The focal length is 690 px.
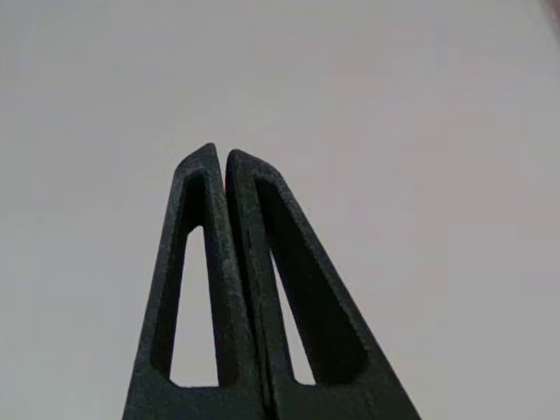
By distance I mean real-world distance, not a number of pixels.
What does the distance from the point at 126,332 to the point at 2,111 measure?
15.3 centimetres

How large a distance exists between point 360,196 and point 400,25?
0.428 ft

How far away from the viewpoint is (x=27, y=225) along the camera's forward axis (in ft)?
1.10

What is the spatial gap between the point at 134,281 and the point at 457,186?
175 mm

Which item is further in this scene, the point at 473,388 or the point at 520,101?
the point at 520,101

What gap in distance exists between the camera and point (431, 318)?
0.33 metres

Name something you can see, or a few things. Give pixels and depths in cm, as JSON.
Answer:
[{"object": "counter", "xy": [240, 29], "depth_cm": 42.1}]

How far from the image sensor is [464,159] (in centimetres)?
38.4

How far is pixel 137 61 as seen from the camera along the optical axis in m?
0.40

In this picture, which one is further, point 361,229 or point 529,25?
point 529,25

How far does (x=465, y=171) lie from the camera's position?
0.38 m

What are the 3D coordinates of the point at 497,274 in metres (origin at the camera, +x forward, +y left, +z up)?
(0.350, -0.103, -0.031)

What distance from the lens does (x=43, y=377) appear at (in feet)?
0.97

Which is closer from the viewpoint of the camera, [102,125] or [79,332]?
[79,332]

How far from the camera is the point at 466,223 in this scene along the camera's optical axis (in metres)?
0.36

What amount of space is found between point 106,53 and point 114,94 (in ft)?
0.11

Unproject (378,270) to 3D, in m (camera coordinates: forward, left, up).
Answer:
(0.343, -0.046, -0.029)

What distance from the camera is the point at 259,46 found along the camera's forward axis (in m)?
0.41
